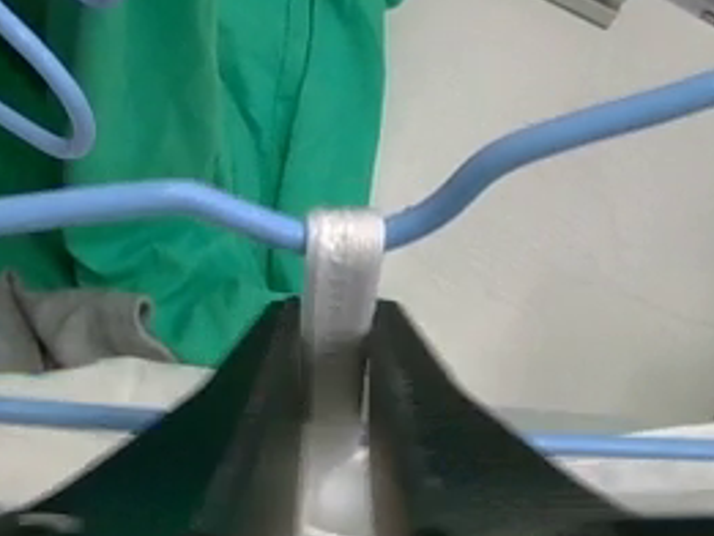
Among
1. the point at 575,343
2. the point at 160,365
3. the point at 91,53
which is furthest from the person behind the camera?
the point at 575,343

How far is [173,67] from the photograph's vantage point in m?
0.358

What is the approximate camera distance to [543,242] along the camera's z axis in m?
0.558

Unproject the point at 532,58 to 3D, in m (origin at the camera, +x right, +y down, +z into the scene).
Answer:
(0.100, -0.120, 0.610)

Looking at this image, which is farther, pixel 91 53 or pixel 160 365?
pixel 160 365

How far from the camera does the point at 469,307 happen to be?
1.752ft

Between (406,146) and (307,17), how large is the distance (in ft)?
0.283

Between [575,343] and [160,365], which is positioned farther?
[575,343]

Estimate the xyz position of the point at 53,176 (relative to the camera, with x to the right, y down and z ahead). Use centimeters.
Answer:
(-13.9, -4.2, 48.7)

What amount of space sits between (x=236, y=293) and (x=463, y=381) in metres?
0.128

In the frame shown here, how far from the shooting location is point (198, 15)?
0.331 m

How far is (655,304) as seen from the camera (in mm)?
557

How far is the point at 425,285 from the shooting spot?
53.4 centimetres

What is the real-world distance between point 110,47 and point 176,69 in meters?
0.033

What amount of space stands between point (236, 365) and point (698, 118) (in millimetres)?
552

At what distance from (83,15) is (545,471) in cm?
26.6

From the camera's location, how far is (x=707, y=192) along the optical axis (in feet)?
1.950

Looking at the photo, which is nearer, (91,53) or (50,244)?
(91,53)

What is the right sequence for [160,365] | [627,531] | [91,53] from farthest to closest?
[160,365], [91,53], [627,531]

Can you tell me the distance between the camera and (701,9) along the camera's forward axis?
2.207 ft

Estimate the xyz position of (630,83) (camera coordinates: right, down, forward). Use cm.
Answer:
(15.8, -10.7, 61.7)

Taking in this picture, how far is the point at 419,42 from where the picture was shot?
59.8 cm

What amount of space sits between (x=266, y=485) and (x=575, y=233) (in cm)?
49.6
